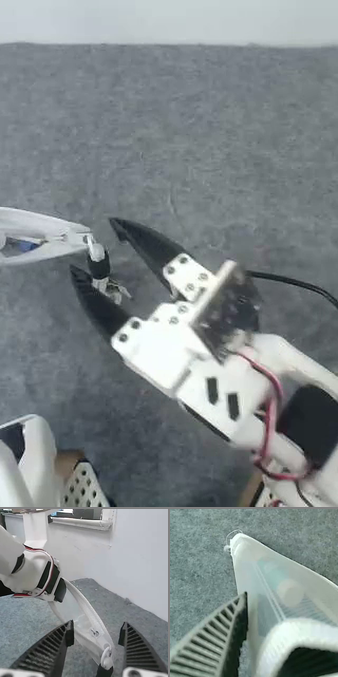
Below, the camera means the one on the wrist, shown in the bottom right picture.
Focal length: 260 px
<question>In this picture, how far from the camera is the surface at (195, 536)? Give it in centimetres. Answer in JSON.</question>
<answer>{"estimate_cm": 31.8}</answer>
<question>In this picture, how far from the camera is the surface at (171, 546)? Give it in centimetres. Answer in JSON.</question>
<answer>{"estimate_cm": 31.6}</answer>
<question>In this picture, how far from the camera is the surface at (191, 532)? Give it in centimetres. Answer in JSON.</question>
<answer>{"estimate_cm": 31.9}</answer>
<question>In this picture, how far from the camera is the surface at (184, 536)? Give it in centimetres. Answer in JSON.</question>
<answer>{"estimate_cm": 31.8}</answer>
<question>In this picture, how far from the camera is the surface at (176, 656)? Give it in centimetres. Answer in JSON.</question>
<answer>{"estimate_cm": 9.7}</answer>
<question>In this picture, how far from the camera is the surface at (282, 523)? Give it in centimetres. Answer in JSON.</question>
<answer>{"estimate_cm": 32.4}</answer>
<question>Give the depth of the surface at (193, 549) relative to the camera. Give it in centimetres. Answer in JSON.</question>
<answer>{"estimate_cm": 31.5}</answer>
